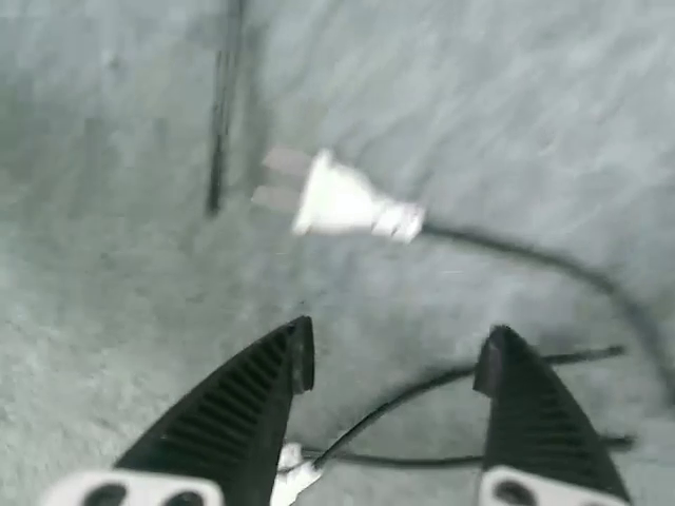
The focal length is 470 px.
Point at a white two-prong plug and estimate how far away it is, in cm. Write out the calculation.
Pixel: (339, 200)
Endpoints: (337, 234), (341, 164)
Span in the image = √((341 − 337)² + (234 − 164)²) = 70 px
True span ≈ 2.5 cm
Distance = focal length × true span / span in the image = 470 × 2.5 / 70 = 16.8 cm
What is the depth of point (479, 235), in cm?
16.6
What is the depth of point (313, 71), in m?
0.150
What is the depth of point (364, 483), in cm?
22.1
